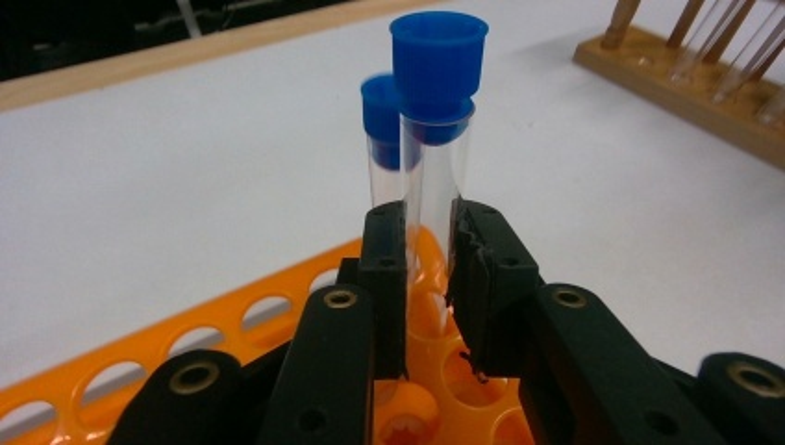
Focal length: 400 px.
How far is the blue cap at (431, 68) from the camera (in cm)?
6.0
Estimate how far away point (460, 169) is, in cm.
7.3
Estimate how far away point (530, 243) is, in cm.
20.4
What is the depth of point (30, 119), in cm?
27.9
